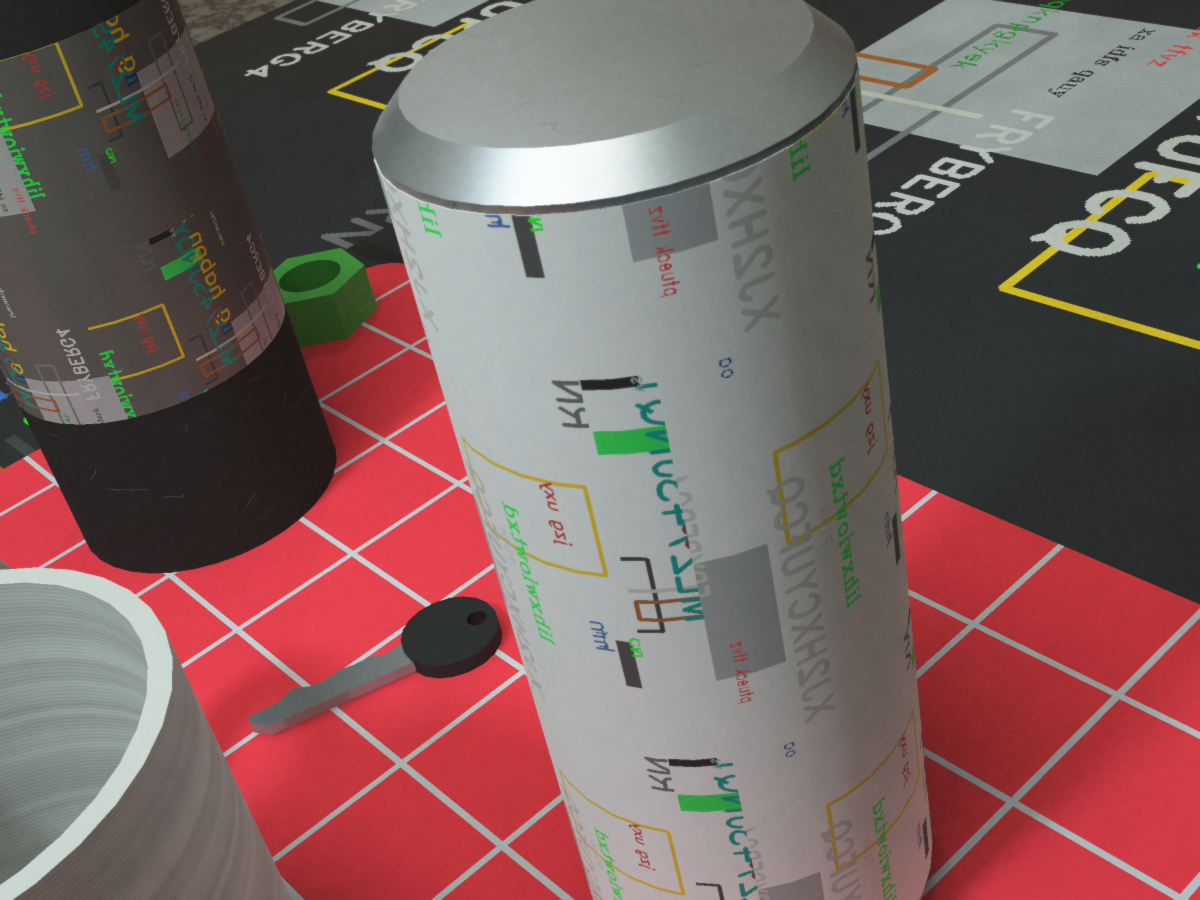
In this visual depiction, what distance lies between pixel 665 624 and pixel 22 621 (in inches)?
3.54

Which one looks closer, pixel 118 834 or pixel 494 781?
pixel 118 834

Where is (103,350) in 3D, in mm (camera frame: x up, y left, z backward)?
(19, 97, -301)

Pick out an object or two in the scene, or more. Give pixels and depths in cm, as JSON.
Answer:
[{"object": "key", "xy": [421, 650], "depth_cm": 29.2}]

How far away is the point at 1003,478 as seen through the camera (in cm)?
30.8

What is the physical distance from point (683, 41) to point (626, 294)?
1.22 inches

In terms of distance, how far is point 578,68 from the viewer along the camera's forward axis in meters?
0.162

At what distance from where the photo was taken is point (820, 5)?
1.752 feet

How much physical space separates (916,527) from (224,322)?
144mm

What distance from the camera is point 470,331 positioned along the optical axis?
16.2cm

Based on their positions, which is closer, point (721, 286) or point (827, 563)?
point (721, 286)

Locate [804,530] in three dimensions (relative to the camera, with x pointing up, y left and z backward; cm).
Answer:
(-0.9, -2.3, -17.3)

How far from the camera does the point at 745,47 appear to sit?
0.158m

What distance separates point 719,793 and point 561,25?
9.5cm

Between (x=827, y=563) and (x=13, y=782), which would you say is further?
(x=13, y=782)

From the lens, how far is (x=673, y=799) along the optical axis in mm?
195

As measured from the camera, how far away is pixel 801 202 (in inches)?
6.03

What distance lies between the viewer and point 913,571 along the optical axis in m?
0.289
